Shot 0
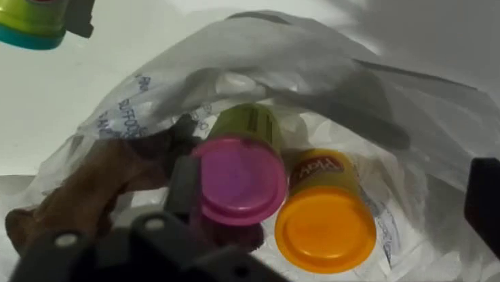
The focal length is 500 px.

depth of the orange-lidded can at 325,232 Depth: 0.26 m.
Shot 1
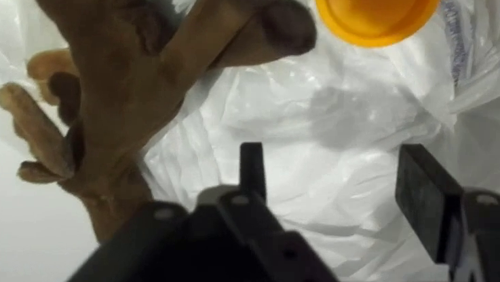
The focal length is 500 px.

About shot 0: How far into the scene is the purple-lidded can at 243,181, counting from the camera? It's about 0.25 m away.
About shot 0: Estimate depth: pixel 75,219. Somewhere near 0.27 m.
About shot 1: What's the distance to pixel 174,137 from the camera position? Roughly 0.31 m.
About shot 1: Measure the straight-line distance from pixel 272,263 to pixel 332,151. Somewhere around 0.21 m.
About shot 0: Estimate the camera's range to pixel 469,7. Approximately 0.24 m.
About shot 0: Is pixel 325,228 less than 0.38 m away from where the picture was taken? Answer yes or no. yes
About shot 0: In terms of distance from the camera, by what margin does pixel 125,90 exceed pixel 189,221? Close to 0.10 m.
